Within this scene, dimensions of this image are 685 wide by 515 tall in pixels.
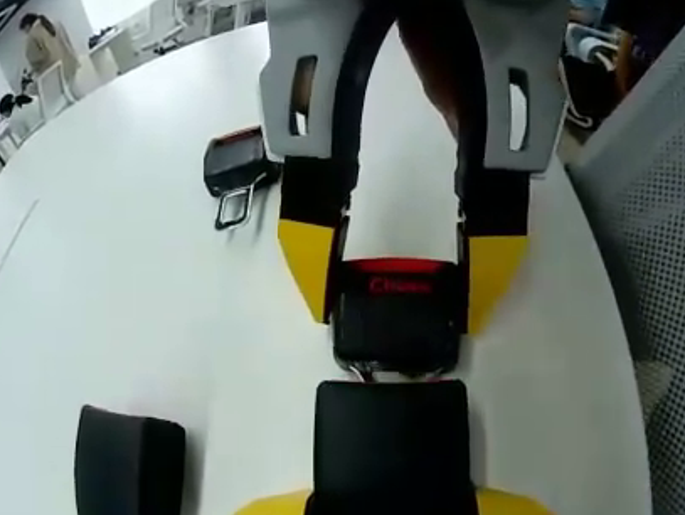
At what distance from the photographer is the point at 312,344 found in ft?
0.51

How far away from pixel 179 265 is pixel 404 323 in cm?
14.0

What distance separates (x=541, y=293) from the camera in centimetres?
15.3

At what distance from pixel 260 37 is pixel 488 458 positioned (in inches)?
23.43

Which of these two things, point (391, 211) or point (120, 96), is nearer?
point (391, 211)

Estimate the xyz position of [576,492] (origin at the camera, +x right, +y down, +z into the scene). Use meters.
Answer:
(0.092, 0.090, 0.096)

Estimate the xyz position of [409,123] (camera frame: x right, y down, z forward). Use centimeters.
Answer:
(4.6, -10.0, 24.9)

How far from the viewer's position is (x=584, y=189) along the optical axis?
20.3 centimetres

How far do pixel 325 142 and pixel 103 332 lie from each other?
172mm

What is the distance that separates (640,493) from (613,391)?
0.05 m

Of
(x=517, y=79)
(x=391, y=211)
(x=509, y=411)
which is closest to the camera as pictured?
(x=517, y=79)

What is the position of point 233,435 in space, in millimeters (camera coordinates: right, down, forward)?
(-49, 73, 135)

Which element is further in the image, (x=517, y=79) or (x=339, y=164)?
(x=339, y=164)

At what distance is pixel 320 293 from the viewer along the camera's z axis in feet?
0.48

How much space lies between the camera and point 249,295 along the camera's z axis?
177 mm

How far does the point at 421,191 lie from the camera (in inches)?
8.00

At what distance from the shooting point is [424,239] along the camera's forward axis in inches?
7.12

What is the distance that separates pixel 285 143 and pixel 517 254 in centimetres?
9.3

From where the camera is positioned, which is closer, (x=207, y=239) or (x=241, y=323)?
(x=241, y=323)

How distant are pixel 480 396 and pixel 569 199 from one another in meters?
0.14

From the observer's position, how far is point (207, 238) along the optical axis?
207 millimetres

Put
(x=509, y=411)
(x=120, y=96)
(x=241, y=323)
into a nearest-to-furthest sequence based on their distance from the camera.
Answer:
(x=509, y=411) → (x=241, y=323) → (x=120, y=96)

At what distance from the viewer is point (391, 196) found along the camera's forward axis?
0.668ft
